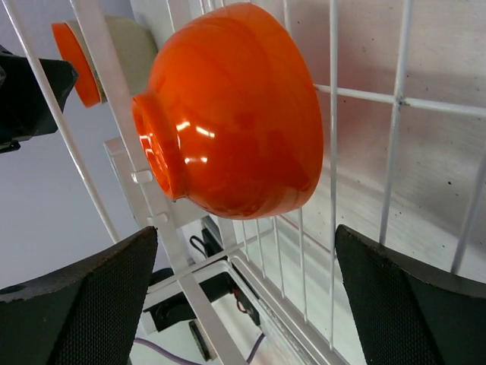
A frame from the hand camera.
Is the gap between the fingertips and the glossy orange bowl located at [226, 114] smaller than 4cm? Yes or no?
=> No
